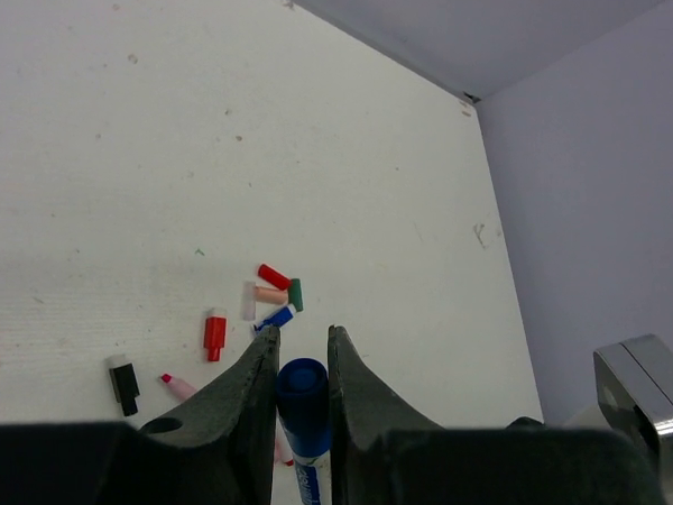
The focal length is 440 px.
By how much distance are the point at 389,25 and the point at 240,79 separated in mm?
327

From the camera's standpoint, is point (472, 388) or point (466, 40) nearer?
point (472, 388)

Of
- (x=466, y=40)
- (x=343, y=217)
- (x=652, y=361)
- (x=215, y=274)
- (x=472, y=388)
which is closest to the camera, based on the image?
(x=652, y=361)

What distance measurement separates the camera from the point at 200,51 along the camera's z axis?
416 mm

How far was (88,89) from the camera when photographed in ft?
1.086

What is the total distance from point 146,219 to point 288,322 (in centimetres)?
15.2

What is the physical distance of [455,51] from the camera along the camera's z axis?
734mm

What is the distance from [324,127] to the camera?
1.684 ft

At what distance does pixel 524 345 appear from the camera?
2.372 ft

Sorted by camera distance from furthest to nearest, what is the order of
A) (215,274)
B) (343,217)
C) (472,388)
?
(472,388)
(343,217)
(215,274)

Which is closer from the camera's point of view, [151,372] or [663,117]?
[151,372]

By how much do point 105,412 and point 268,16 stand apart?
0.437m

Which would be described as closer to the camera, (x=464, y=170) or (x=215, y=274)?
(x=215, y=274)

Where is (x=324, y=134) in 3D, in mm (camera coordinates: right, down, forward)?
(-14, -137, 510)

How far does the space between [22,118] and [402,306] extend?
1.320 feet

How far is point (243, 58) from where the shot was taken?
453 millimetres

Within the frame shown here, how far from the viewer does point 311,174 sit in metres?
0.476

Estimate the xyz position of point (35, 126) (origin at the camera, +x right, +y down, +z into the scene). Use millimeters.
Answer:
(-207, -87, 299)

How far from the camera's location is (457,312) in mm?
604

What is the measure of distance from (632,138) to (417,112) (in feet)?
1.141

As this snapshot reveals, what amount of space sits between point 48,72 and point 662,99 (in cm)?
79.8

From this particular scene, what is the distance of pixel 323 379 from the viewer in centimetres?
12.2

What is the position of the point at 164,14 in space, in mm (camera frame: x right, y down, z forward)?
(-157, -217, 399)
